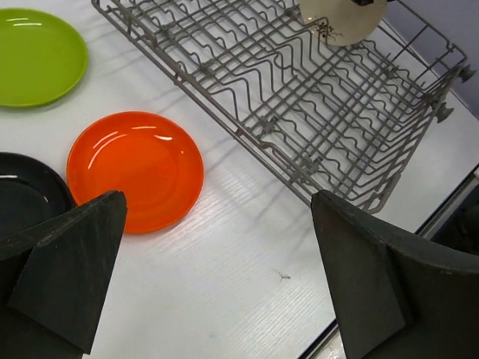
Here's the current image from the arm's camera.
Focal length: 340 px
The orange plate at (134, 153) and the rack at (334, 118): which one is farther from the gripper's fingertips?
rack

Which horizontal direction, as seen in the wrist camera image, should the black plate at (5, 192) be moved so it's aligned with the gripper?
right

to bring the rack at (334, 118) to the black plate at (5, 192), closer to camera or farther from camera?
closer

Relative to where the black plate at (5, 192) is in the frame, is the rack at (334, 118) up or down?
up

